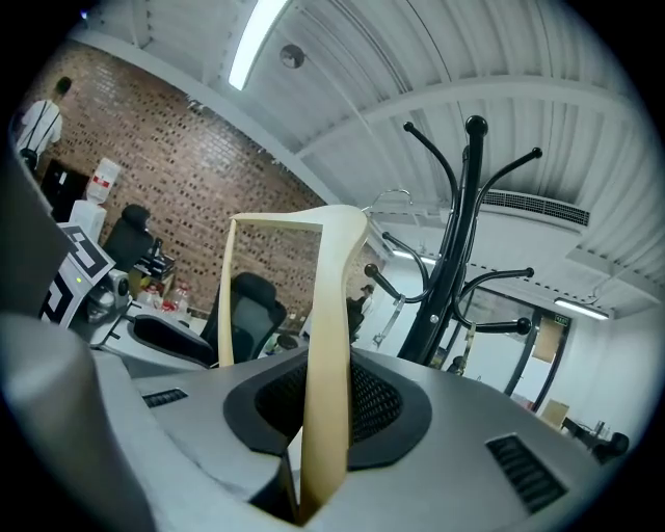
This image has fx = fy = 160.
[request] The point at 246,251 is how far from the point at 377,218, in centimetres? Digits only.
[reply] 295.1
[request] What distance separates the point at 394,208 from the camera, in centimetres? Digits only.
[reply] 269.4
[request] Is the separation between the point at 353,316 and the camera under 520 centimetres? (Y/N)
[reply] Y
